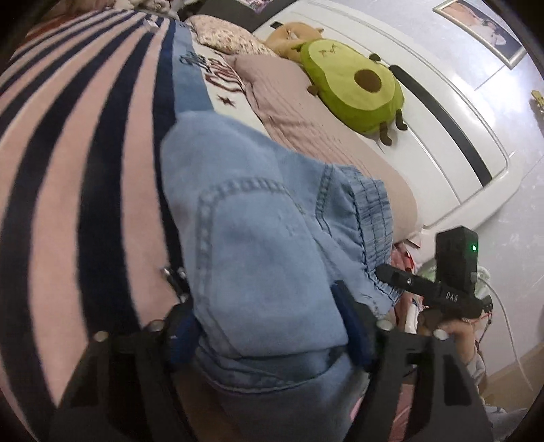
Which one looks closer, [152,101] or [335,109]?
[152,101]

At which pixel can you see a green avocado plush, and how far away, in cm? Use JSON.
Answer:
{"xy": [354, 85], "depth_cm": 44.2}

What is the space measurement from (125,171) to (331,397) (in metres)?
0.194

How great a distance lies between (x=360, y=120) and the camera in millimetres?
477

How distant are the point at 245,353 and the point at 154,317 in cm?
5.9

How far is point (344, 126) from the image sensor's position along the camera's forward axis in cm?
45.2

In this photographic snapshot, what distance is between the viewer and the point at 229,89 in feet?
1.140

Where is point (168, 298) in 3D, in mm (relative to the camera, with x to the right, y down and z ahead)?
(-61, 41, 108)

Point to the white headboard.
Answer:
(442,112)

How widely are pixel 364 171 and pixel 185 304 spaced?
0.296 metres

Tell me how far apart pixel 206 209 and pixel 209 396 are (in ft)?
0.351

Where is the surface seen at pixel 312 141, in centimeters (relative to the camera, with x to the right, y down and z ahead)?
(6.5, -13.5, 30.1)

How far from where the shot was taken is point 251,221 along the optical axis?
9.2 cm

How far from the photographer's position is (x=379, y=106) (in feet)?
1.496

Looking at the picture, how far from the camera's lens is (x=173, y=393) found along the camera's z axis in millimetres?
45

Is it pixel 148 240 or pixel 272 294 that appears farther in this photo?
pixel 148 240

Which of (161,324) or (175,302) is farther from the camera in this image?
(175,302)

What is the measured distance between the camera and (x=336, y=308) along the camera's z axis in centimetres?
8.9

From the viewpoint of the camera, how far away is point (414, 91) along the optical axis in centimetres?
47.2
